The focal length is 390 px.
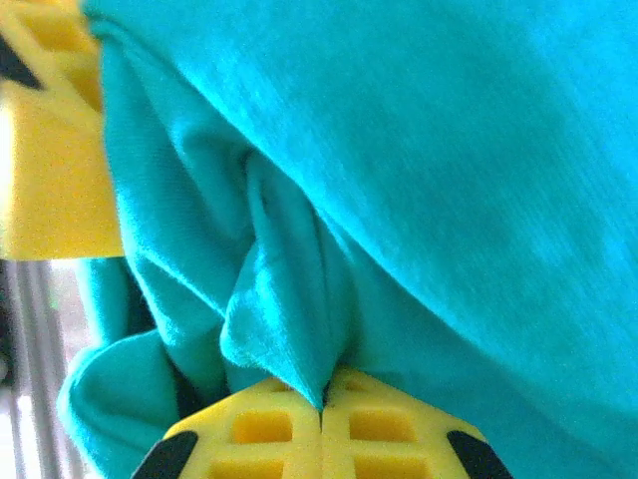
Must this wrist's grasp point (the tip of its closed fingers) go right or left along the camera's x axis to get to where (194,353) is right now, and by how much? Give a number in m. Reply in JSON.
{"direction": "left", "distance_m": 0.027}

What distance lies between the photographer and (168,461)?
0.056 m

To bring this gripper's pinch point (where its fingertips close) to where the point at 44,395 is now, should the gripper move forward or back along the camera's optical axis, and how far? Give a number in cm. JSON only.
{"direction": "forward", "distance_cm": 24.1}

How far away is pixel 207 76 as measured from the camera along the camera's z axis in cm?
6.3

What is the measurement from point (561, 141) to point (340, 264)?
1.63 inches

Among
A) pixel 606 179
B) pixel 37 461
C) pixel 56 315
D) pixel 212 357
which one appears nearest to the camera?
pixel 606 179

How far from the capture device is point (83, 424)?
0.256ft

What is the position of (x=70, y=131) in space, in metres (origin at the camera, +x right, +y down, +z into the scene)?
(-0.038, -0.017, 0.060)

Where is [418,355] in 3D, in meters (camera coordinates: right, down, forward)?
(0.021, 0.024, 0.081)

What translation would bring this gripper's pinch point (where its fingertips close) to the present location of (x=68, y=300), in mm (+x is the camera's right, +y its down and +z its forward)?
(-243, 24, 288)

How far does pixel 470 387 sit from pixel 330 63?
71 millimetres

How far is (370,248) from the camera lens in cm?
6.7

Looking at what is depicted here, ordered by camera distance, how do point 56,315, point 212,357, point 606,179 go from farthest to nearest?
point 56,315, point 212,357, point 606,179

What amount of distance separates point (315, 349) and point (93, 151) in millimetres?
50

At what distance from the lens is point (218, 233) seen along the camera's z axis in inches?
2.84

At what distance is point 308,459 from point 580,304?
0.051 m

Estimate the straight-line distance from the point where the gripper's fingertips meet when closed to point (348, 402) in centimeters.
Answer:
2.2

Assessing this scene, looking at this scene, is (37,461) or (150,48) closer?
(150,48)

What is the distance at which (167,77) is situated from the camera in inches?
2.57

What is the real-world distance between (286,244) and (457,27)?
4.5 cm

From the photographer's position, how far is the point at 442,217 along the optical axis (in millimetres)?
65

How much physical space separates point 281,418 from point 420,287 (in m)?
0.034

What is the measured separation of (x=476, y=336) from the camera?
7.1 cm

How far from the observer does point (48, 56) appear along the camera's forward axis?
2.48 inches

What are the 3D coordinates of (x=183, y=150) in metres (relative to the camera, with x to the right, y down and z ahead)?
(-0.022, -0.015, 0.066)

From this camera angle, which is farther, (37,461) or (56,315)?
(56,315)

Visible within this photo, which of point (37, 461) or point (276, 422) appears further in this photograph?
point (37, 461)
